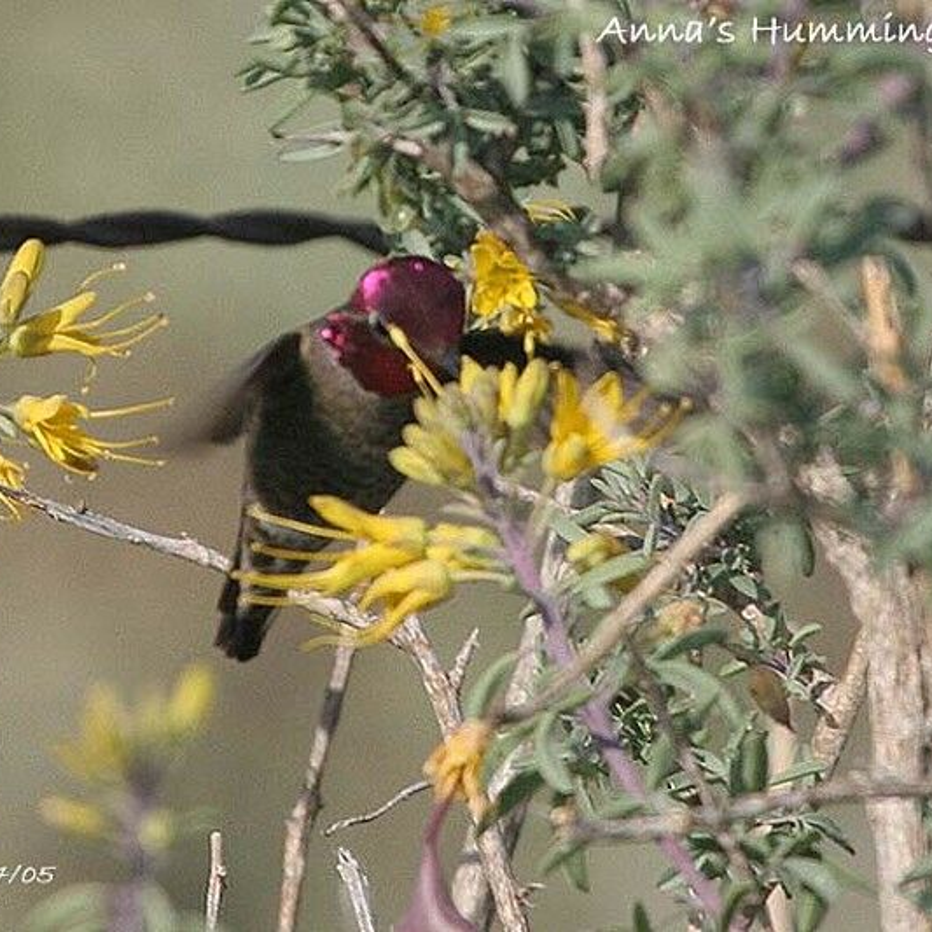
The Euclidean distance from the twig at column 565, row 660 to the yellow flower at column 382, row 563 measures 43 mm.
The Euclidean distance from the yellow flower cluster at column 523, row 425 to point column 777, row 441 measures 69 mm.
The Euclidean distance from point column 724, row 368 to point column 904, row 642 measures 215 mm.
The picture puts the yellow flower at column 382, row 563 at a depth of 704 mm.
